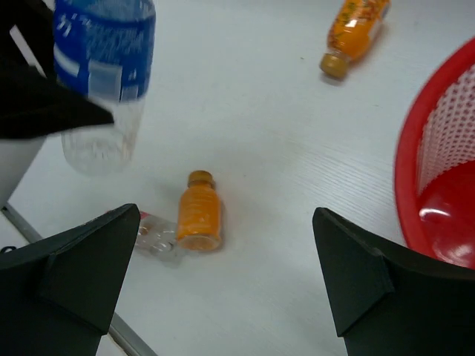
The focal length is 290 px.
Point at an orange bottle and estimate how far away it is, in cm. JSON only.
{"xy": [353, 31], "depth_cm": 41.1}
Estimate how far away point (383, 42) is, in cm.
45.0
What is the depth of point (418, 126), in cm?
18.7
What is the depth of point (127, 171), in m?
0.579
